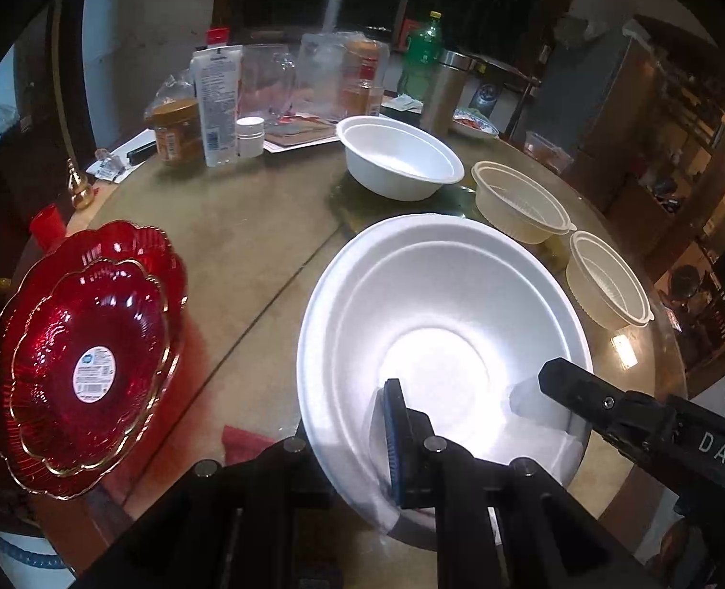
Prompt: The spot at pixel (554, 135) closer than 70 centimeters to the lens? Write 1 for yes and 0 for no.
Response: 0

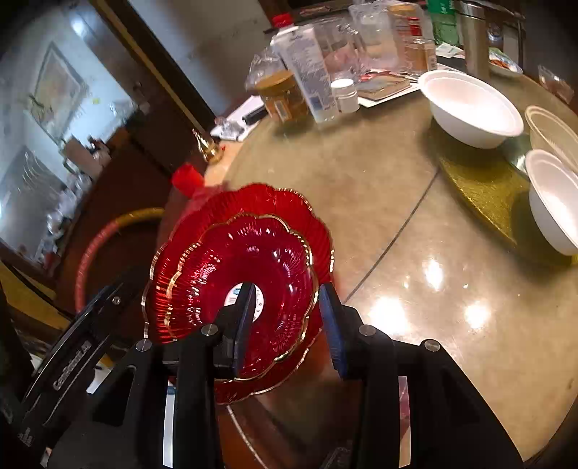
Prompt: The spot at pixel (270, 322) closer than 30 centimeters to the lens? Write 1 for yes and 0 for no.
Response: 1

